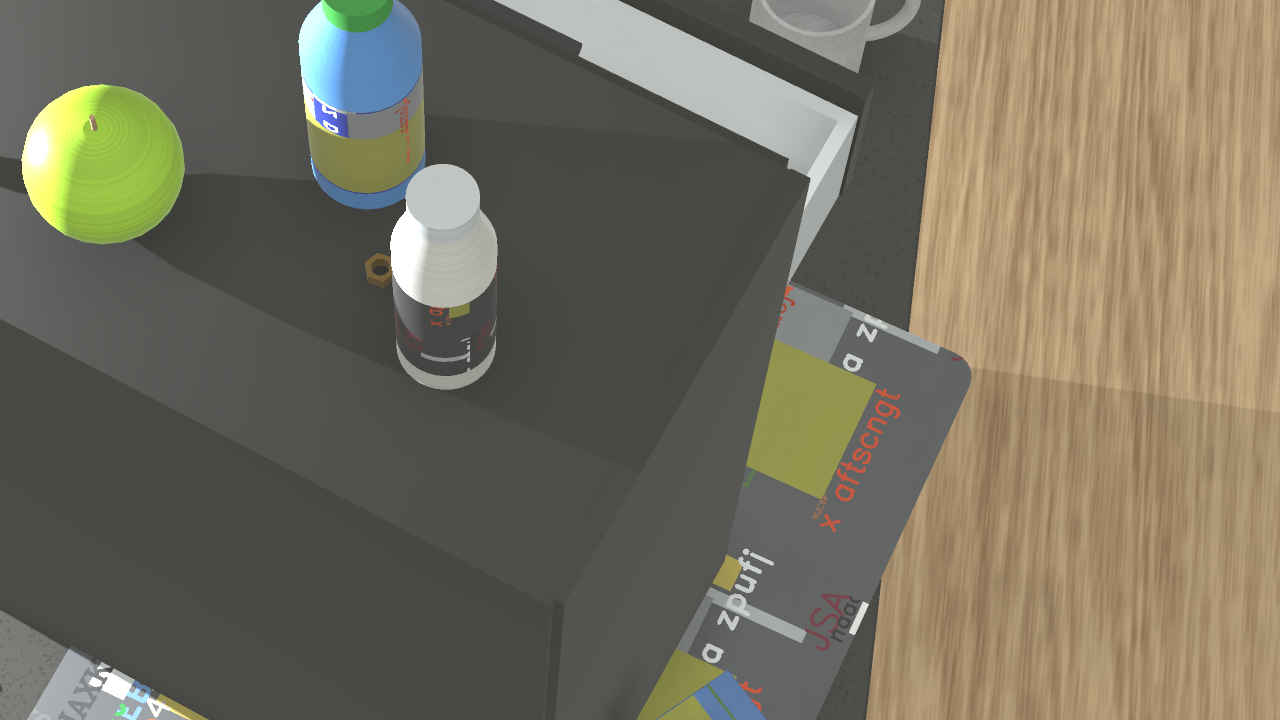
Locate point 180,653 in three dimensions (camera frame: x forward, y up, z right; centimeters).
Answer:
(162.8, -16.7, -26.1)

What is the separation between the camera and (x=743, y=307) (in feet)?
4.337

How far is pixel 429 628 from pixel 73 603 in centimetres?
38.0

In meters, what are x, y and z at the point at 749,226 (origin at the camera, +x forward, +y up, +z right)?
(1.317, 0.061, 0.050)

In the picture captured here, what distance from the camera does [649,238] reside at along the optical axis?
1.312 meters

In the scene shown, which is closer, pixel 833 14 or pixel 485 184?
pixel 485 184

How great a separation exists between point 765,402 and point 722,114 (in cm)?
30.7

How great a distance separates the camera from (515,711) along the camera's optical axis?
54.93 inches

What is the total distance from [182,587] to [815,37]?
586 mm

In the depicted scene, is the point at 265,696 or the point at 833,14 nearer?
the point at 265,696

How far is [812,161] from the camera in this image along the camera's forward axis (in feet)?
5.162

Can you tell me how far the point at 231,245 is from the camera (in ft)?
4.263

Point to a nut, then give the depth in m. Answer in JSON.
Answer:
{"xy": [375, 262], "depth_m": 1.295}

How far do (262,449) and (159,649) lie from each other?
42.1 centimetres

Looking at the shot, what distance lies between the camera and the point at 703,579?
1.724 metres

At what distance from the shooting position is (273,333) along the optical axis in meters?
1.282

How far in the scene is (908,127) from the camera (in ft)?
6.328

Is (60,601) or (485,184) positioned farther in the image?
(60,601)
